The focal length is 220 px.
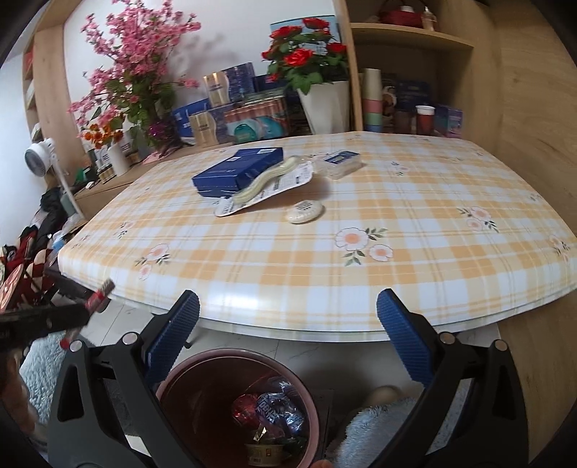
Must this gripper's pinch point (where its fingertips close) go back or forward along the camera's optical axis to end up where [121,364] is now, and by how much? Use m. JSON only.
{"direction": "back", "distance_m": 0.082}

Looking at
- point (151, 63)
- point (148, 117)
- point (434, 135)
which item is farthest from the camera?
point (148, 117)

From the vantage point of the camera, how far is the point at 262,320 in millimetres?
196

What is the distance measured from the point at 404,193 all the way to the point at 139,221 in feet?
1.614

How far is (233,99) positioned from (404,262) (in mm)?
898

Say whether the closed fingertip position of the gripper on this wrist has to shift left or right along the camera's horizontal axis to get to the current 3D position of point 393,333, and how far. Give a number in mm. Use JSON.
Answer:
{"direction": "right", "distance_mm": 47}

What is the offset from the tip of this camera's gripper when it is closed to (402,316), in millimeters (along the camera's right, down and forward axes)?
(48, 0, -47)

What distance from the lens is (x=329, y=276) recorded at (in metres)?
0.210

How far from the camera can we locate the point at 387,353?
1.769 ft

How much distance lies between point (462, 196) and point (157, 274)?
468 mm

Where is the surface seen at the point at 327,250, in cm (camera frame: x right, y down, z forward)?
(4.2, 2.1, 24.0)

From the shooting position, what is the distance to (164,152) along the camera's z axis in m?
1.004

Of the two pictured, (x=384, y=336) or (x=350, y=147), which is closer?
(x=384, y=336)

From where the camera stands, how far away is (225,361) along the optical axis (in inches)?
12.34

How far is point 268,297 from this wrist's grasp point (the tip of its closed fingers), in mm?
84

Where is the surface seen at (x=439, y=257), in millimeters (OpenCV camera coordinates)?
(162, 29, 199)

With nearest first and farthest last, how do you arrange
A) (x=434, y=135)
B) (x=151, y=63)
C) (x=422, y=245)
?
(x=422, y=245) < (x=434, y=135) < (x=151, y=63)

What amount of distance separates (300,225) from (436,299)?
0.184 m

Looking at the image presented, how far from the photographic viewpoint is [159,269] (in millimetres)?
253

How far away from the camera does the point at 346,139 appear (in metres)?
0.558

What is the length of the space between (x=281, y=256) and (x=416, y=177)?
0.284 m

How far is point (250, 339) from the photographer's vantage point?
66.3 cm

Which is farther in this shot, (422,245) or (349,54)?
(349,54)

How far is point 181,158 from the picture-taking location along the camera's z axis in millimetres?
733

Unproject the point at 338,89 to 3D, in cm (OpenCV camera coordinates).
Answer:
(14.9, -42.6, 55.9)

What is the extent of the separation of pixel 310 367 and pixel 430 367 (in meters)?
0.611

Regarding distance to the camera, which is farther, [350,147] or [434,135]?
[434,135]
